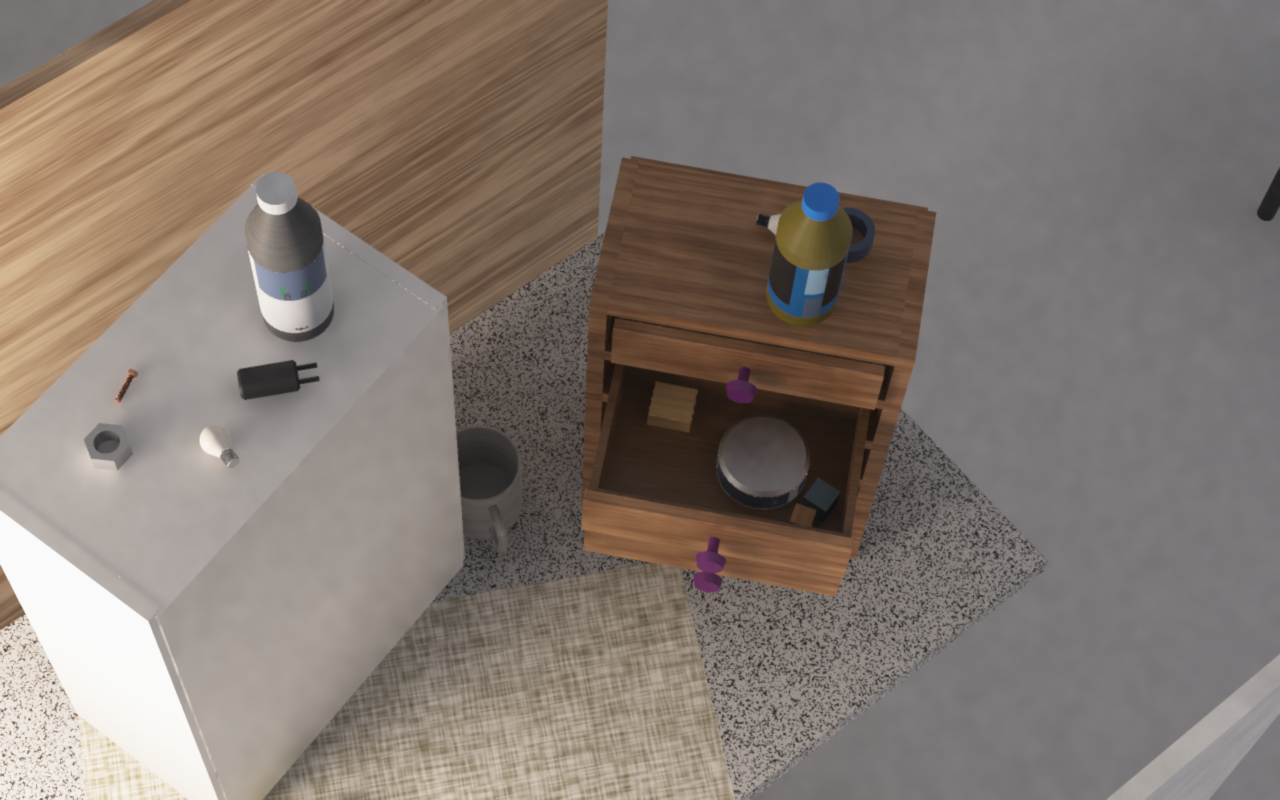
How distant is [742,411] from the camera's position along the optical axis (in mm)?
2154

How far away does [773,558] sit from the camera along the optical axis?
206.9 cm

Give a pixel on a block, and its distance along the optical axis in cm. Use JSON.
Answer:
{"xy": [672, 406], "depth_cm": 213.0}

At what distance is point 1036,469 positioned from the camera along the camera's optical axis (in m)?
3.336

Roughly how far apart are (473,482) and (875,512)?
42.6 cm

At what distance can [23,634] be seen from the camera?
7.548ft

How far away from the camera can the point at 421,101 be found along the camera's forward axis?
2409 mm

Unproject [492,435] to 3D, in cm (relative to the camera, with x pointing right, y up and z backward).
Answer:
(-15.2, -3.7, -234.3)

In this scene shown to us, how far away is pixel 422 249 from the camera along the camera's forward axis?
2653 millimetres

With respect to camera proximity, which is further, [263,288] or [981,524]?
[981,524]

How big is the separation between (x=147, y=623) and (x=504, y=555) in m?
0.657

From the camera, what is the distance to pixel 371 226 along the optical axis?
2.535 metres

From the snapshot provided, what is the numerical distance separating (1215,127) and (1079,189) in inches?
10.33

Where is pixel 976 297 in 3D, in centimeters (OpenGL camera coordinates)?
(51.4, 15.7, -347.2)

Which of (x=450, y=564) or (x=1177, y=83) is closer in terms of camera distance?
(x=450, y=564)

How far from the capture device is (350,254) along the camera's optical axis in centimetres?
190.8

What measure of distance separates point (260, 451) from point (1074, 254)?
1976 mm

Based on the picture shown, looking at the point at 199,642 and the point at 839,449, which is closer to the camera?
the point at 199,642
